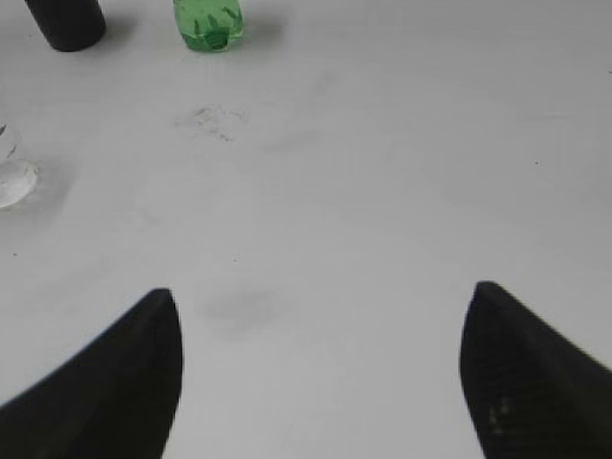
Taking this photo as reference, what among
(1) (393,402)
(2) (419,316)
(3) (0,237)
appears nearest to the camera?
(1) (393,402)

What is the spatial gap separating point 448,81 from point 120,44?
314mm

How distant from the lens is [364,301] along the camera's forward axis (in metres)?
0.372

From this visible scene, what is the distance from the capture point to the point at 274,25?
560 millimetres

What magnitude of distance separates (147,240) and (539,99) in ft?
1.068

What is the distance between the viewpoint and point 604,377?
8.5 centimetres

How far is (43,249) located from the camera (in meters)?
0.425

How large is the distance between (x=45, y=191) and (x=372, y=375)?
0.952 feet

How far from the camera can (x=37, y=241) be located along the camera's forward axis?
0.429 meters

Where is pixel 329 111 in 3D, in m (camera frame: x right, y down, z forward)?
(0.020, -0.098, 0.481)

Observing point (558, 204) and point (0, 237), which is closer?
point (558, 204)

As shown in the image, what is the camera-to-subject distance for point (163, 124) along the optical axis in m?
0.492

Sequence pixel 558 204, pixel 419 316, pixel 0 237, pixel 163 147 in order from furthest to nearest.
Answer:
1. pixel 163 147
2. pixel 0 237
3. pixel 558 204
4. pixel 419 316

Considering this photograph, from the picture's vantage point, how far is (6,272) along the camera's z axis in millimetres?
416

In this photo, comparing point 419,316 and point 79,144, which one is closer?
point 419,316

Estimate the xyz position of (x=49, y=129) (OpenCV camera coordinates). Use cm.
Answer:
(-21.7, -8.5, 50.2)

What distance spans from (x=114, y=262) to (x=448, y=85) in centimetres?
30.1

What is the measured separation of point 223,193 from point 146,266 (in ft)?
0.256

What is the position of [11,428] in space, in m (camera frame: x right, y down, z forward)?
(-0.035, 0.024, 0.073)

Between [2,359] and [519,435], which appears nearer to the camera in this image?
[519,435]

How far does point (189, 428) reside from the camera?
0.336 metres

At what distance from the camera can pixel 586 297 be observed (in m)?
0.358

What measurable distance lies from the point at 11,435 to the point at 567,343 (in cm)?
8.2
